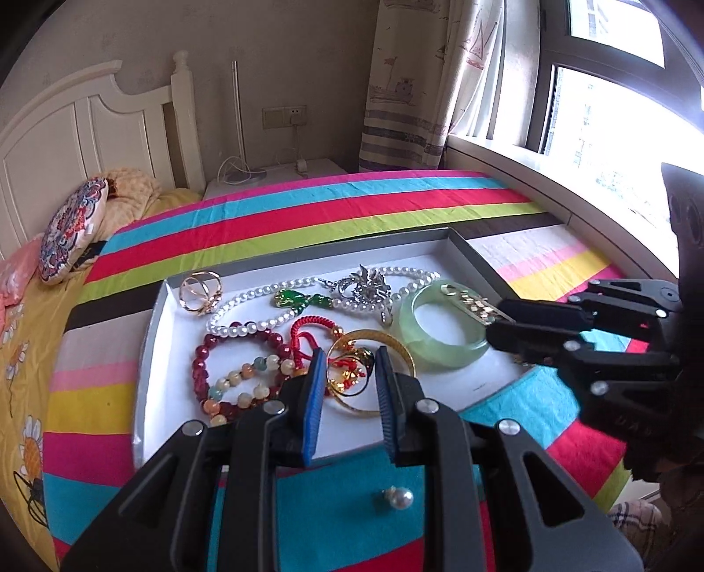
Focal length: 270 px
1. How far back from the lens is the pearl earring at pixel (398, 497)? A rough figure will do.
The pearl earring at pixel (398, 497) lies at roughly 11cm from the camera.
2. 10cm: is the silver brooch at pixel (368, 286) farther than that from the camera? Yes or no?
Yes
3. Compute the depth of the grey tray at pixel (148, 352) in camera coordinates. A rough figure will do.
The estimated depth of the grey tray at pixel (148, 352) from the camera is 15cm.
